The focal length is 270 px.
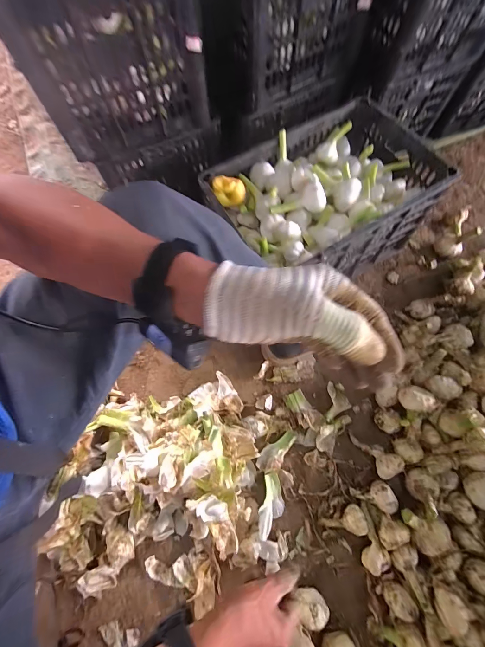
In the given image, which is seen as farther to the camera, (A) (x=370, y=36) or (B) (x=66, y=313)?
(A) (x=370, y=36)

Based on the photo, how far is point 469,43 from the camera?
621 mm

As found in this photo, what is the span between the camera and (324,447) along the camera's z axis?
1.858 feet

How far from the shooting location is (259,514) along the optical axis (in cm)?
51.9

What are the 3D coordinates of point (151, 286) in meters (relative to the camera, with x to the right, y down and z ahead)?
(-0.069, -0.029, 0.207)

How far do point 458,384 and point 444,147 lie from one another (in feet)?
2.520

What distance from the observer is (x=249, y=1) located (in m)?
0.467

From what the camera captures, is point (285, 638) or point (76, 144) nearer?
point (285, 638)

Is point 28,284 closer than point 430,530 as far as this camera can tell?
Yes

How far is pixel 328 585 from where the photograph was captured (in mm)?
500

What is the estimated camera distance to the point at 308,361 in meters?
0.643

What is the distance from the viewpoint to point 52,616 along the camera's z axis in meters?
0.483

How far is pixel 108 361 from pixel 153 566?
1.467 ft

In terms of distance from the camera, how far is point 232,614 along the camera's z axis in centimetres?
32.6

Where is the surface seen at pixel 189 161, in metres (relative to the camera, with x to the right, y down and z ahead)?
(-0.127, -0.390, 0.655)

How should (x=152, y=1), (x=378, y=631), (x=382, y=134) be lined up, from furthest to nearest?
(x=382, y=134) > (x=378, y=631) > (x=152, y=1)

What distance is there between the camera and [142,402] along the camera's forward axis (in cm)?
61.6

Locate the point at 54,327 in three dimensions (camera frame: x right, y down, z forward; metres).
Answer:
(-0.223, 0.005, 0.322)

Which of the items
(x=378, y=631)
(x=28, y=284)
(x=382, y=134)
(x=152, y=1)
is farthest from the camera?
(x=382, y=134)

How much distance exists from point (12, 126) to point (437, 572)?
1578mm

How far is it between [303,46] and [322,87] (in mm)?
107

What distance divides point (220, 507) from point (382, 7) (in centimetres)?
100.8

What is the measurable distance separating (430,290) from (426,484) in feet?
1.457
